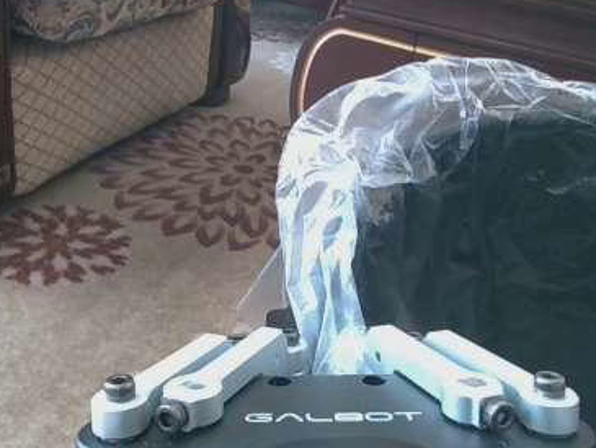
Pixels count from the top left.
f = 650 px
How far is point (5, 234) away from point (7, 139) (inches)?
5.9 inches.
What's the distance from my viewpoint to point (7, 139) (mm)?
868 millimetres.
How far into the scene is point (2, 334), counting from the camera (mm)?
760 millimetres.
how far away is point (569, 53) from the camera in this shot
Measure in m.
0.563 metres.
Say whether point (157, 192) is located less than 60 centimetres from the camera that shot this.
No.
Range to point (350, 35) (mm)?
631 millimetres.
